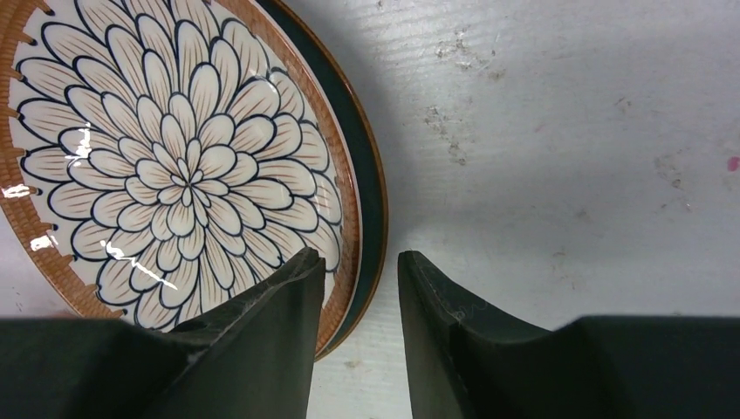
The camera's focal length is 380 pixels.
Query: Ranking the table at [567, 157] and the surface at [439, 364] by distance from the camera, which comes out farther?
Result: the table at [567, 157]
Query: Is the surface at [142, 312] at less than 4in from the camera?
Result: no
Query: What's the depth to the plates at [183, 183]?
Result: about 19.6cm
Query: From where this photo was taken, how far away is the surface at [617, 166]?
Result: about 15.1cm
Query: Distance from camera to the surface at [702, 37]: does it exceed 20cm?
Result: no
